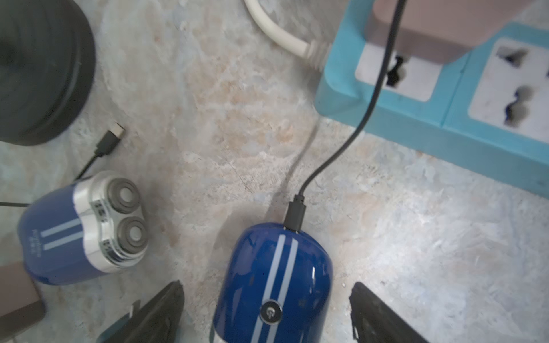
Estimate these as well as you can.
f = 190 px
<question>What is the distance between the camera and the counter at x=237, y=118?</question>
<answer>Approximately 11.9 cm</answer>
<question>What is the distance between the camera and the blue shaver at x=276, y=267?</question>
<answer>Approximately 8.6 cm</answer>
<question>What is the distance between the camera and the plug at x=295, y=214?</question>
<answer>Approximately 9.9 cm</answer>
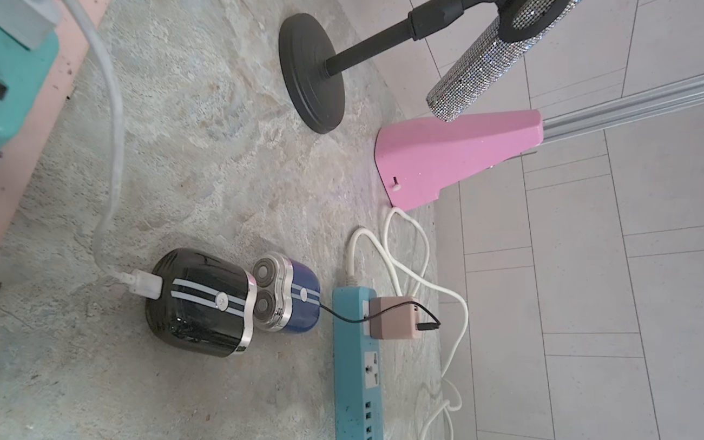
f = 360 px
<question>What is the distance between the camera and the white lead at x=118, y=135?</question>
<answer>Approximately 17.2 cm</answer>
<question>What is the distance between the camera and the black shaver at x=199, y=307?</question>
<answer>Approximately 18.6 cm</answer>
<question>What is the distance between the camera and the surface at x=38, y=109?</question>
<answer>Approximately 14.4 cm</answer>
